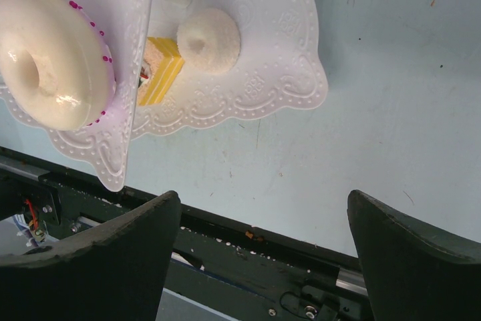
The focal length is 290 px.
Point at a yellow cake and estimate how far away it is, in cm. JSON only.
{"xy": [164, 63], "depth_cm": 26.4}
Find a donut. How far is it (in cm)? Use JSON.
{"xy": [51, 51], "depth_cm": 12.5}
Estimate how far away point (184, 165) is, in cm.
34.1
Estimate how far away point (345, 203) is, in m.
0.280
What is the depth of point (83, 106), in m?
0.139
